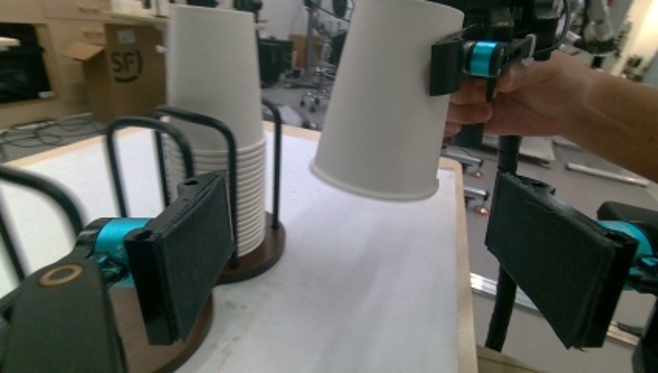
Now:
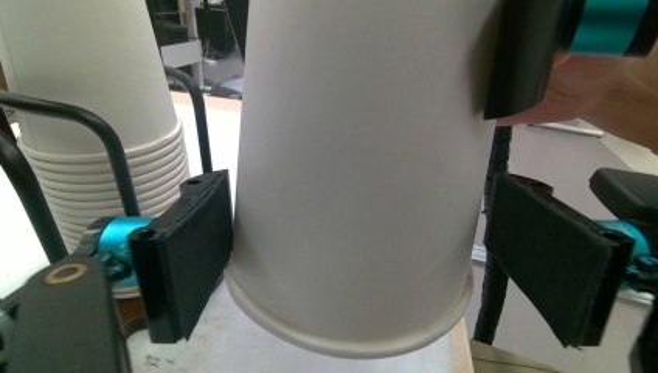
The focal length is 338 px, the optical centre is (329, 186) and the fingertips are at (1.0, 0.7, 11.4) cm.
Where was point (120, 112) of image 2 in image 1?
[235, 123]
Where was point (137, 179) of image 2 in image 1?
[239, 170]
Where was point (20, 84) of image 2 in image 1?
[178, 102]
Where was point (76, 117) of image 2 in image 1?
[211, 124]
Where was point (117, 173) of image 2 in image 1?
[230, 165]
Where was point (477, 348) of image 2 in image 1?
[485, 351]
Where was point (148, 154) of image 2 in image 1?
[248, 154]
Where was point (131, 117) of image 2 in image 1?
[241, 126]
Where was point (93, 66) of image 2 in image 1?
[223, 92]
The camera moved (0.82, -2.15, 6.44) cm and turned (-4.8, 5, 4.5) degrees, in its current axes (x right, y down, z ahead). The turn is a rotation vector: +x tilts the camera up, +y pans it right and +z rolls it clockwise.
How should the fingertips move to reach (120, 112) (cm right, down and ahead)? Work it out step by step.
In image 1: (235, 123)
Lens distortion: small
Without the rotation = (235, 123) rotated by (4.8, -5, -4.5) degrees = (194, 100)
Shift in x = 194 - 120 = 74 px
Pixels from centre = 194 - 329 = -135 px
Depth = (focal length * move right - pixels from centre * move ahead) / shift = (338 * 0.82 - (-135) * 6.44) / 74 = (277.16 - (-869.4)) / 74 = 1146.56 / 74 = 15.5 cm
Right of the camera = (x - centre x) * depth / focal length = (120 - 329) * 15.5 / 338 = -9.6 cm
Down from the camera = (y - centre y) * depth / focal length = (112 - 186) * 15.5 / 338 = -3.4 cm
Offset = (right, down, depth) - fingertips = (-9.6, -3.4, 15.5) - (1.0, 0.7, 11.4) = (-10.6, -4.1, 4.1) cm
Is that point where the fingertips would close? no
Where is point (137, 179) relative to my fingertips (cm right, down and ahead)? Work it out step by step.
In image 1: (239, 170)
Lens distortion: small
Without the rotation = (239, 170) rotated by (4.8, -5, -4.5) degrees = (204, 149)
Shift in x = 204 - 137 = 67 px
Pixels from centre = 204 - 329 = -125 px
Depth = (focal length * move right - pixels from centre * move ahead) / shift = (338 * 0.82 - (-125) * 6.44) / 67 = (277.16 - (-805)) / 67 = 1082.16 / 67 = 16.2 cm
Right of the camera = (x - centre x) * depth / focal length = (137 - 329) * 16.2 / 338 = -9.2 cm
Down from the camera = (y - centre y) * depth / focal length = (179 - 186) * 16.2 / 338 = -0.3 cm
Offset = (right, down, depth) - fingertips = (-9.2, -0.3, 16.2) - (1.0, 0.7, 11.4) = (-10.2, -1.0, 4.8) cm
Is that point where the fingertips would close? no
